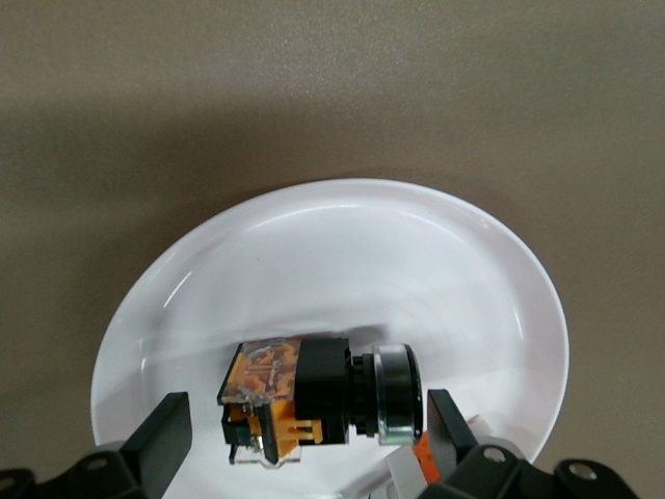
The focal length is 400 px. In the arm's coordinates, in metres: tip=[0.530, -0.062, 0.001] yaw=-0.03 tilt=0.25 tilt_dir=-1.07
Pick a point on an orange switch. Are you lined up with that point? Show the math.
Orange switch: pixel (311, 396)
Going straight down, the gripper lands at: (306, 385)
Offset right in the image ≈ -0.001 m
Offset up in the image ≈ 0.023 m (measured parallel to the ground, though from here the point appears below the landing spot)
Image right, in the arm's axes = (cos(yaw), sin(yaw)) = (cos(-0.03), sin(-0.03)) = (1.000, -0.030)
Image up, in the arm's axes = (-sin(yaw), cos(yaw)) = (0.030, 1.000)
Move = offset right × image right + offset up × image up = -0.001 × (1.000, -0.030) + 0.023 × (0.030, 1.000) = (0.000, 0.023) m
Goal = tip + move = (0.530, -0.062) + (0.000, 0.023) = (0.530, -0.039) m
Length of the move = √(0.000² + 0.023²) = 0.023 m
Lined up (within 0.02 m)? 0.023 ≥ 0.02, so no
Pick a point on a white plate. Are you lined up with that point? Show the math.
White plate: pixel (343, 261)
Going straight down, the gripper lands at: (306, 385)
Offset right in the image ≈ 0.015 m
Offset up in the image ≈ 0.057 m
Image right, in the arm's axes = (cos(yaw), sin(yaw)) = (cos(-0.03), sin(-0.03)) = (1.000, -0.030)
Image up, in the arm's axes = (-sin(yaw), cos(yaw)) = (0.030, 1.000)
Move = offset right × image right + offset up × image up = 0.015 × (1.000, -0.030) + 0.057 × (0.030, 1.000) = (0.017, 0.057) m
Goal = tip + move = (0.530, -0.062) + (0.017, 0.057) = (0.547, -0.005) m
Length of the move = √(0.017² + 0.057²) = 0.059 m
Lined up (within 0.02 m)? 0.059 ≥ 0.02, so no
